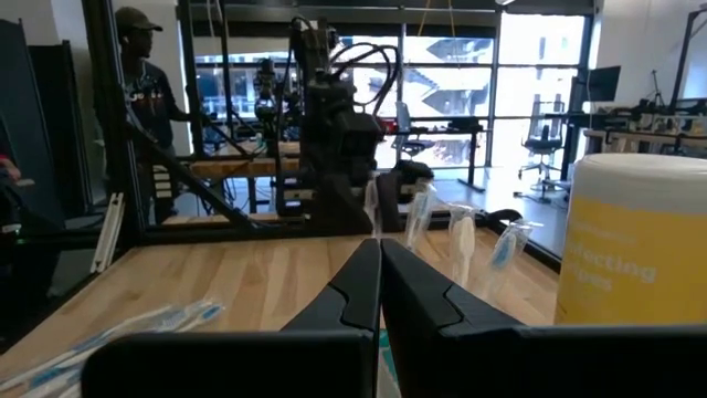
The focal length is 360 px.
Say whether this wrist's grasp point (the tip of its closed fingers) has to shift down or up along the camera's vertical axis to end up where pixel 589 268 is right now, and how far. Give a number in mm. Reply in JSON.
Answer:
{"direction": "down", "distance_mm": 40}

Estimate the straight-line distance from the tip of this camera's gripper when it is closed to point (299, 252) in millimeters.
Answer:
555

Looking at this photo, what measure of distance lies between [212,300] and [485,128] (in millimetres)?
4533

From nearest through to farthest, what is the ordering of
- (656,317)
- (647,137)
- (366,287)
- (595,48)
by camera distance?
(366,287) → (656,317) → (647,137) → (595,48)

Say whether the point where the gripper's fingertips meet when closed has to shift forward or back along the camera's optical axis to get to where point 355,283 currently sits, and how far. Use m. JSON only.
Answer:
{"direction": "back", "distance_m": 0.034}

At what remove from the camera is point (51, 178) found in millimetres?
3046

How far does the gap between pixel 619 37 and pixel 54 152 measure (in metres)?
5.76

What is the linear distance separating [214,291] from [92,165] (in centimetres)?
349.4

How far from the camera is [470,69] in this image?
14.826 ft

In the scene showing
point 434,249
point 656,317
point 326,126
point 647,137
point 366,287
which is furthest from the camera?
point 647,137

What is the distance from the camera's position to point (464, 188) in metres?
4.25

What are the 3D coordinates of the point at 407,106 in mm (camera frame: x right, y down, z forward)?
(697, -1115, 4529)

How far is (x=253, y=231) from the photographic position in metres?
0.71

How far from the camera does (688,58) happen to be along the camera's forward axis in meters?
3.17

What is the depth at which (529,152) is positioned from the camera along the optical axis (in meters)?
4.52

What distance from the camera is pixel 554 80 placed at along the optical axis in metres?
4.54

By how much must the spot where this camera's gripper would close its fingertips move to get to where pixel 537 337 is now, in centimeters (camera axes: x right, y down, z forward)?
(0.8, -0.4, -7.3)

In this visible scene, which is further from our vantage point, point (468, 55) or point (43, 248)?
point (468, 55)

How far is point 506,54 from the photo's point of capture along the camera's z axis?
4.49 metres

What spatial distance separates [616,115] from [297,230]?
3.84 metres

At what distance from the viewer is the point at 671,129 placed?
2936 millimetres

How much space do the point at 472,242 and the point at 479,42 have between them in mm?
4844

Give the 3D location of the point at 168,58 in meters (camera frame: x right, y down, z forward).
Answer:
(-1.712, -1.282, 3.338)

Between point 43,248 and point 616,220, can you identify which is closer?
point 616,220

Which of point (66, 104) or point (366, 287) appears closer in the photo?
point (366, 287)

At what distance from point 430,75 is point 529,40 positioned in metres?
1.32

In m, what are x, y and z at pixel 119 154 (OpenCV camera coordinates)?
(-0.416, -0.074, 0.640)
